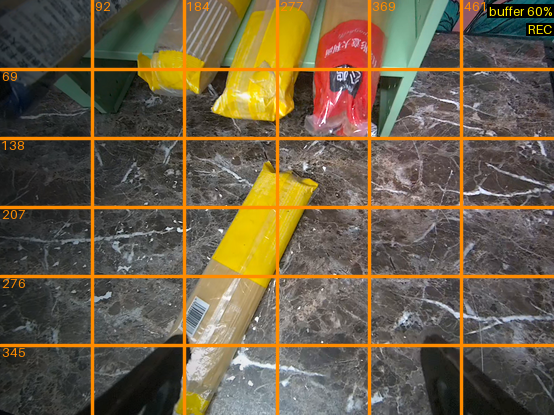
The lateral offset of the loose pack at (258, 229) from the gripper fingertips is 5.7 centimeters to the left.
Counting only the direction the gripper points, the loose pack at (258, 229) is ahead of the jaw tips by 21.1 centimeters.
